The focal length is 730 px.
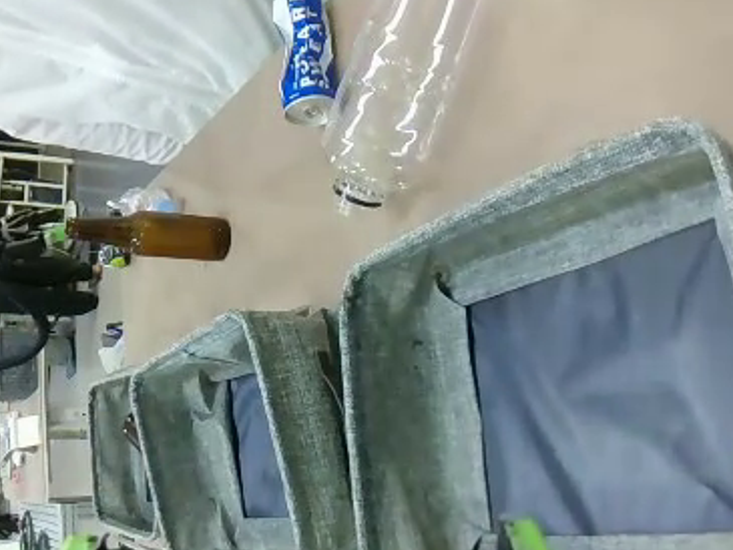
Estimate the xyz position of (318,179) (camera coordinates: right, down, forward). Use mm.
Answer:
(-46, -93, 693)

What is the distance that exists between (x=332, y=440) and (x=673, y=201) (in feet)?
1.065

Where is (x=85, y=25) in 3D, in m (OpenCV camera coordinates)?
(-0.320, -0.299, 0.766)

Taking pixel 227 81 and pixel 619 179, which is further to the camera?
pixel 227 81

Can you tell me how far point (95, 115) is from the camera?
919 mm

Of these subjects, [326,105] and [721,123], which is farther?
[326,105]

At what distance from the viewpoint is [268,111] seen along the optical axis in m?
0.782

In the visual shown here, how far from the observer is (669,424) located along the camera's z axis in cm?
36.5

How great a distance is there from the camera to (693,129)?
0.943ft

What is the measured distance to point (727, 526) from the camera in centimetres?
32.6

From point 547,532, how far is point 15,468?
8.398 ft

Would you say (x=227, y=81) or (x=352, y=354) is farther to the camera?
(x=227, y=81)

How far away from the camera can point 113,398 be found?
3.466ft

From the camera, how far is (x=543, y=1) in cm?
46.5

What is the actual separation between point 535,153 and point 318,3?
31.2cm

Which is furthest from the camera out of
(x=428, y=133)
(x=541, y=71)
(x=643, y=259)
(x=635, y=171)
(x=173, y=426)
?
(x=173, y=426)

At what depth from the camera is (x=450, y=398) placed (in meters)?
0.506

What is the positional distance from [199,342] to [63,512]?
6.350ft

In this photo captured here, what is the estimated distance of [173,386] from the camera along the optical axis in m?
0.784

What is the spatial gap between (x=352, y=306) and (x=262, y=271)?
30.7cm

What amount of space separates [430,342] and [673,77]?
250 millimetres

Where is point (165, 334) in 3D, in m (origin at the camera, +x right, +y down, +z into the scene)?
(-0.291, 0.084, 1.016)

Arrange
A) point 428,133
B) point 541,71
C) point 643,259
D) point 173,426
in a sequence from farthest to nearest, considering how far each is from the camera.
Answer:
1. point 173,426
2. point 428,133
3. point 541,71
4. point 643,259
